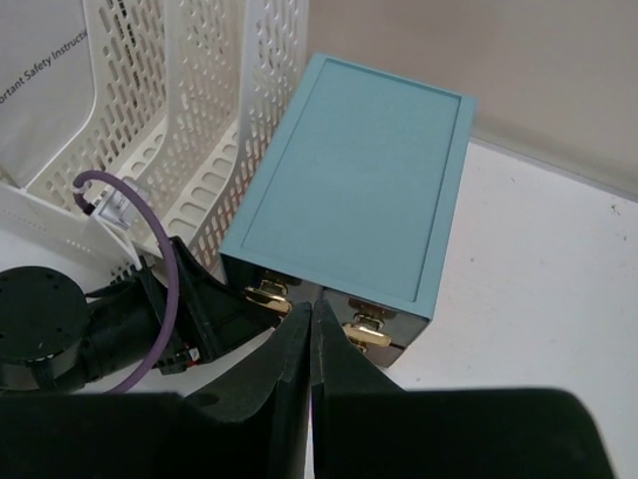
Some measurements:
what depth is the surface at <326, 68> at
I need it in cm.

approx. 44.0 centimetres

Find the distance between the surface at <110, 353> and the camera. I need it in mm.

approx. 323 millimetres

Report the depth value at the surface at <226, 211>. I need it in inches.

approx. 17.6 inches

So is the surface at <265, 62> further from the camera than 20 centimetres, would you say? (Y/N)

Y

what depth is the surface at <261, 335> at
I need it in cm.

approx. 45.5 centimetres

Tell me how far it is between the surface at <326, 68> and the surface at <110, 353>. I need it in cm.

approx. 30.8 centimetres

